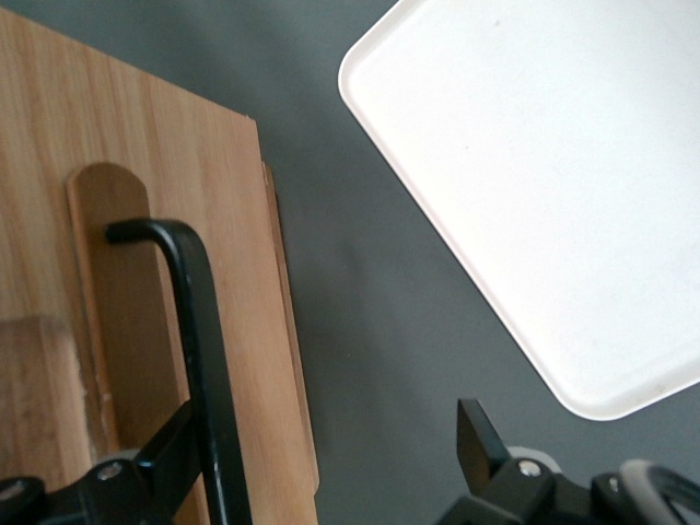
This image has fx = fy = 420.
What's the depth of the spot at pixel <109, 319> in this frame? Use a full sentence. In camera coordinates, the spot at pixel <109, 319> has a depth of 14.4 centimetres.
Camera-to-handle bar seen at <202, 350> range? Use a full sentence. The handle bar seen at <202, 350> has a depth from the camera of 12.7 centimetres.
